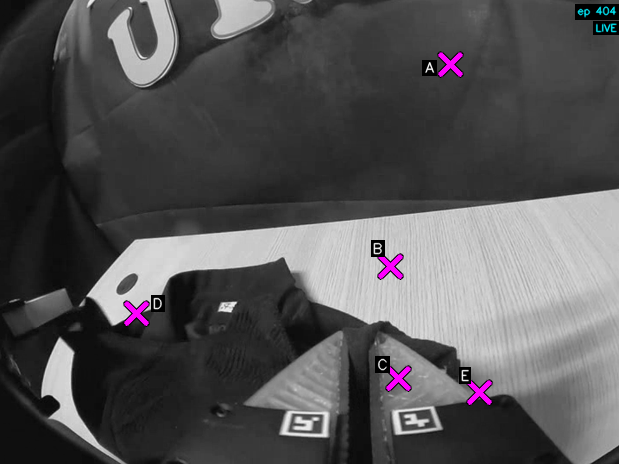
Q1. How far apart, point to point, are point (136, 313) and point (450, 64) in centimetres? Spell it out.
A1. fifty-six centimetres

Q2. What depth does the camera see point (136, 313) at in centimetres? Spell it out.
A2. thirty-two centimetres

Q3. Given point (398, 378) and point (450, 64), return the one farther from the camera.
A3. point (450, 64)

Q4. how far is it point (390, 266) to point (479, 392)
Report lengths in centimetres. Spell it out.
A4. fifteen centimetres

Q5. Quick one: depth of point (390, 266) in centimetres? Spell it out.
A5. twenty-six centimetres

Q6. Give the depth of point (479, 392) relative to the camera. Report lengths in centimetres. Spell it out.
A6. thirteen centimetres

